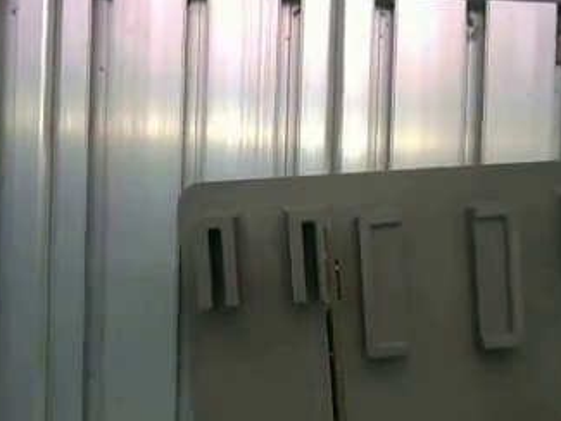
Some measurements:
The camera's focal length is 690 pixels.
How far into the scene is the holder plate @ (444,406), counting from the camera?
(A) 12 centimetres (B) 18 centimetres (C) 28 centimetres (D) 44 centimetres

(C)

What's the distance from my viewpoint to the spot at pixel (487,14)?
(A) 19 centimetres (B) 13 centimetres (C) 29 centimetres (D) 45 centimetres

(C)

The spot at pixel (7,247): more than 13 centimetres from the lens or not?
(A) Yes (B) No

(A)

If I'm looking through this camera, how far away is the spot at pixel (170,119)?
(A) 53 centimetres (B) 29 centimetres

(B)

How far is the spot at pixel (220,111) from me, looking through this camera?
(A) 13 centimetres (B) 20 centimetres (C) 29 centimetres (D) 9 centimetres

(C)

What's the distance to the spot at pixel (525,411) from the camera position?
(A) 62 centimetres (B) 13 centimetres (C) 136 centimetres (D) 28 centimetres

(D)

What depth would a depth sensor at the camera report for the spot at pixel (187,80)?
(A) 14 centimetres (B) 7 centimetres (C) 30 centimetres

(C)

